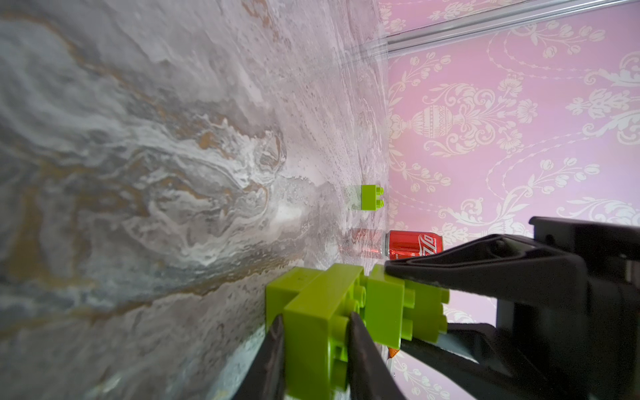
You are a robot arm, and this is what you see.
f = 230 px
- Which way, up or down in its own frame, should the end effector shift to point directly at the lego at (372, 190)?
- It's down.
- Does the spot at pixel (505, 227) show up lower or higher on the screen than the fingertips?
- In the photo, the spot at pixel (505, 227) appears higher than the fingertips.
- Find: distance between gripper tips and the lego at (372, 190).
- About 218 mm straight-line.
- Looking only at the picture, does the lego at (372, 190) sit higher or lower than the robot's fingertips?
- In the picture, the lego at (372, 190) appears higher than the robot's fingertips.
